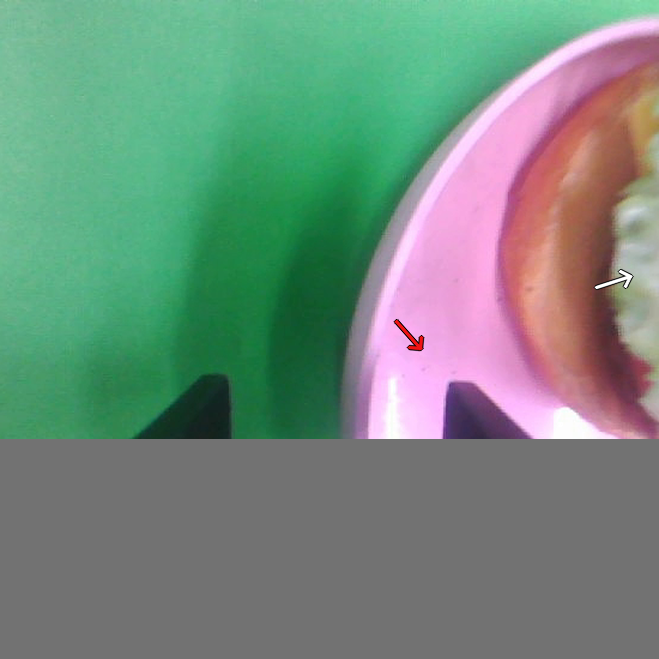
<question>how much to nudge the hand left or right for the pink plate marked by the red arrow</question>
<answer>Right by 1.9 cm</answer>
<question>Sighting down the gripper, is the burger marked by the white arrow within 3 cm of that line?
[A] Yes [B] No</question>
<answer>[B] No</answer>
